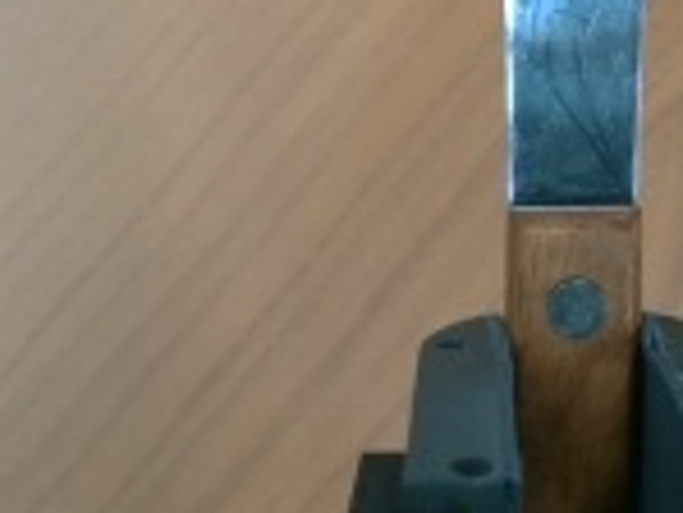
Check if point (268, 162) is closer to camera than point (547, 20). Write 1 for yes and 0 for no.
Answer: 0
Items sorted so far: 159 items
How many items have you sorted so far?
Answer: You told me that 159 items have been sorted so far.
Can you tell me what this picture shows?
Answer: It shows a metal-bladed tool with a riveted wooden handle between dark gripper fingers, above a light brown wood-grain surface.
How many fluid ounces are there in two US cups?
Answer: 16 fluid ounces
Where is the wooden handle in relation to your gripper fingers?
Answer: The wooden handle is between your two gripper fingers.
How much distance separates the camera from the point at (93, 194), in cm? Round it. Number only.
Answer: 17
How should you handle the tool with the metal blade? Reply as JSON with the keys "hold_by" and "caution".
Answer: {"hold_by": "the wooden handle", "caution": "keep the blade pointed away from people and move it slowly"}
